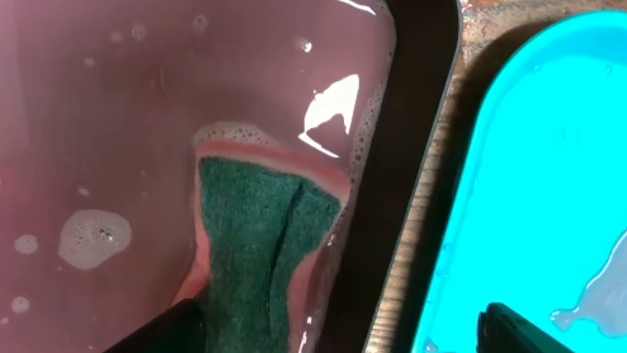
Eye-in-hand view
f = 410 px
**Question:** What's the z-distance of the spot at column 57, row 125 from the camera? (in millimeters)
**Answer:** around 146 millimeters

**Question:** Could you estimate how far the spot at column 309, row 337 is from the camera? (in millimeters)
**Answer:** around 173 millimeters

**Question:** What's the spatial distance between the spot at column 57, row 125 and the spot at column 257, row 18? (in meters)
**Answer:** around 0.077 meters

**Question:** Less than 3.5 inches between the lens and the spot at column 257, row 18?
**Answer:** no

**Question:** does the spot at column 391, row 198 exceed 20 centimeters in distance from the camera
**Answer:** no

